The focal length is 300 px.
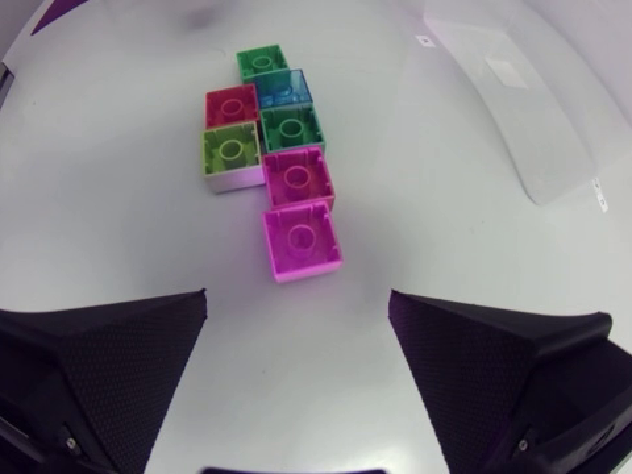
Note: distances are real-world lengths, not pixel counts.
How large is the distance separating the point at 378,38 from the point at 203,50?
156 millimetres

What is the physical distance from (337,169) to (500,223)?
0.114m

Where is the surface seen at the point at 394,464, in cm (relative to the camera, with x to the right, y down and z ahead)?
(4.4, 12.3, 12.3)

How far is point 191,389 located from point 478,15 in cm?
47.8

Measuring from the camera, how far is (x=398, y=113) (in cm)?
19.2

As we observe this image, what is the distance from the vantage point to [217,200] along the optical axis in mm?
165

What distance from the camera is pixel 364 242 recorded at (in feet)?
0.529

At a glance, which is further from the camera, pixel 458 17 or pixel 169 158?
pixel 458 17

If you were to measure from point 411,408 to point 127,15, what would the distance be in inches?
18.67

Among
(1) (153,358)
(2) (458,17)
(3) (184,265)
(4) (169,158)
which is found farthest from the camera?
(2) (458,17)

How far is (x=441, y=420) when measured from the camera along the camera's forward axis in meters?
0.067

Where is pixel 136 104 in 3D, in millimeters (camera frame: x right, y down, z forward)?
(-140, -103, 187)

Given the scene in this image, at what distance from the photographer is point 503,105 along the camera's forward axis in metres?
0.206

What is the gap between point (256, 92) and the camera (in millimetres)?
163

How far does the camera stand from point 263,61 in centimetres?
17.9

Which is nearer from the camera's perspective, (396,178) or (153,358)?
(153,358)

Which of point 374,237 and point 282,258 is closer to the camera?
point 282,258

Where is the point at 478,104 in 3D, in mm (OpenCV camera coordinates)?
(136, -107, 203)

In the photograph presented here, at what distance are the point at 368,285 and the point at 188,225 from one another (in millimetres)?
104

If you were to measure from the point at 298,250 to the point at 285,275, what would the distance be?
0.042 feet

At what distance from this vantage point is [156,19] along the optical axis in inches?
9.09

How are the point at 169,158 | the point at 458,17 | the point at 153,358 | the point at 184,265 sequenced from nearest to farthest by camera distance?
the point at 153,358, the point at 184,265, the point at 169,158, the point at 458,17

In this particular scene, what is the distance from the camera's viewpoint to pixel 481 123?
197 mm
